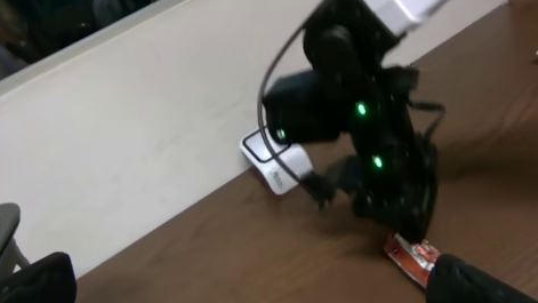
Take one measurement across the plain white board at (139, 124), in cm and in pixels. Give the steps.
True size ~ 36.7 cm
Opposite edges: (94, 35), (182, 210)
Apparent size = sqrt((182 - 94)**2 + (210 - 35)**2) = 196 px
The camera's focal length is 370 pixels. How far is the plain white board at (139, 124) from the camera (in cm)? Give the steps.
Depth = focal length * true size / apparent size = 370 * 36.7 / 196 = 69.3 cm
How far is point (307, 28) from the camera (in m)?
0.29
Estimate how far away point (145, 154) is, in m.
0.70
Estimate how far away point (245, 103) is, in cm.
74.5
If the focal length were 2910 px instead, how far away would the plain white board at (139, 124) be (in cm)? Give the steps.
Depth = focal length * true size / apparent size = 2910 * 36.7 / 196 = 544.9 cm
